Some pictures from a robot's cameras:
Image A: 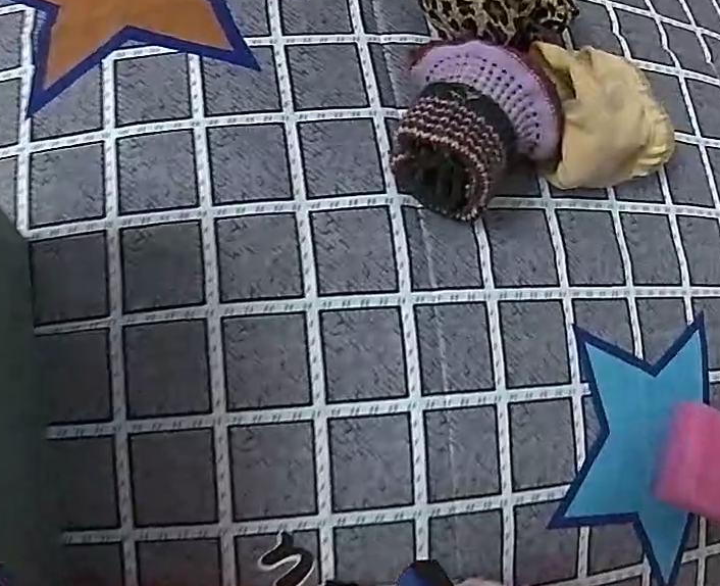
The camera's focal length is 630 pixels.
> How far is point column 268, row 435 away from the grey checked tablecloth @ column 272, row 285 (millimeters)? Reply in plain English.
From point column 268, row 435 to the grey checked tablecloth @ column 272, row 285 it is 60 mm.
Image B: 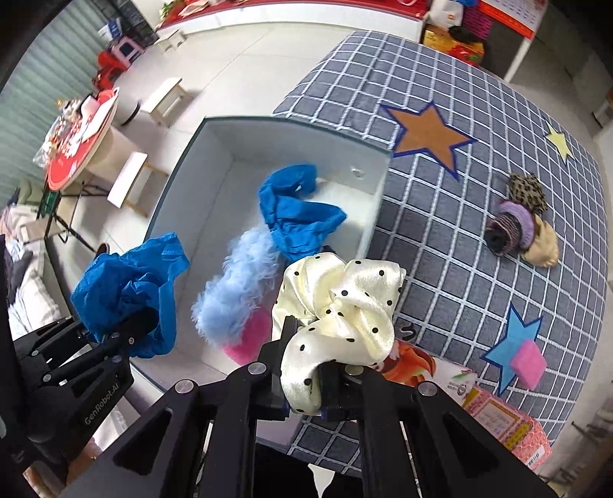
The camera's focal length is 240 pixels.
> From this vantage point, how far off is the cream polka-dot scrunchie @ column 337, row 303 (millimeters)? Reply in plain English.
From the viewpoint of this photo, the cream polka-dot scrunchie @ column 337, row 303 is 101 mm away.
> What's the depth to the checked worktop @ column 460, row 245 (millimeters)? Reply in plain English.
The checked worktop @ column 460, row 245 appears at a camera distance of 256 mm.
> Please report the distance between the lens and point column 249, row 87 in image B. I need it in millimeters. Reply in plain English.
Measured from the camera, point column 249, row 87 in image B is 1038 mm away.
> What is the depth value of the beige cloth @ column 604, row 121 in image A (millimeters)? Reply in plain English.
As far as I can tell, the beige cloth @ column 604, row 121 in image A is 255 mm from the camera.
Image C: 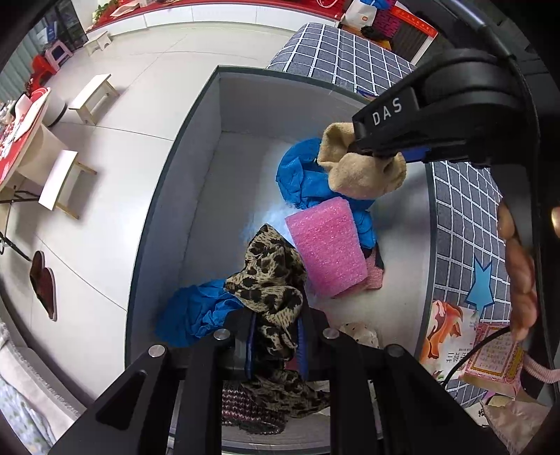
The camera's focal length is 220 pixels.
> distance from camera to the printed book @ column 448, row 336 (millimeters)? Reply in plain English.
The estimated depth of the printed book @ column 448, row 336 from the camera is 155 mm.
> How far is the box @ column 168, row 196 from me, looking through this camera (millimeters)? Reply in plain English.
The box @ column 168, row 196 has a depth from the camera of 128 mm.
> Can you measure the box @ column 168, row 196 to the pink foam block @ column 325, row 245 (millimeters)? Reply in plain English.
The box @ column 168, row 196 and the pink foam block @ column 325, row 245 sit about 114 mm from each other.
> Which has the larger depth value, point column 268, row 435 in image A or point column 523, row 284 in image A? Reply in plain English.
Comparing point column 268, row 435 in image A with point column 523, row 284 in image A, the object at greater depth is point column 523, row 284 in image A.
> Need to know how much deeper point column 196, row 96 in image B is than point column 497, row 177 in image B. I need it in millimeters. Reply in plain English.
The extra depth of point column 196, row 96 in image B over point column 497, row 177 in image B is 844 mm.
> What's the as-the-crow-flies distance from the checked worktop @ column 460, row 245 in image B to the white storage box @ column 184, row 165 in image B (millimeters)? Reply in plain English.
In the real scene, the checked worktop @ column 460, row 245 in image B and the white storage box @ column 184, row 165 in image B are separated by 338 mm, point to point.
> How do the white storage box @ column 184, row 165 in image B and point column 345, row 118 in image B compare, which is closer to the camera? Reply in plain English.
Depth-wise, of the white storage box @ column 184, row 165 in image B and point column 345, row 118 in image B, the nearer is the white storage box @ column 184, row 165 in image B.
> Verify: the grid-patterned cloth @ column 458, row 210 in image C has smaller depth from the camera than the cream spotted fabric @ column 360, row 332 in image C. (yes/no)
No.
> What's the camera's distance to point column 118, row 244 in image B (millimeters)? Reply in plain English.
Measured from the camera, point column 118, row 244 in image B is 1004 mm away.
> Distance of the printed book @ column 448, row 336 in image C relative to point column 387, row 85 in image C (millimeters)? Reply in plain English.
From point column 387, row 85 in image C to the printed book @ column 448, row 336 in image C it is 432 mm.
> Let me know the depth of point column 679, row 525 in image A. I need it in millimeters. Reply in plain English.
The depth at point column 679, row 525 in image A is 270 mm.
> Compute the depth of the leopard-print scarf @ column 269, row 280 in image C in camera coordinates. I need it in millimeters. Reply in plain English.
In camera coordinates, the leopard-print scarf @ column 269, row 280 in image C has a depth of 96 mm.
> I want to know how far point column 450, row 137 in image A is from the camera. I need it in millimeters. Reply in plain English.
The camera is separated from point column 450, row 137 in image A by 231 mm.
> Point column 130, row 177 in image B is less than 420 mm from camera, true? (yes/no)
No.
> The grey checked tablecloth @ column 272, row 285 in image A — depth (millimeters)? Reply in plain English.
The distance from the camera to the grey checked tablecloth @ column 272, row 285 in image A is 252 mm.
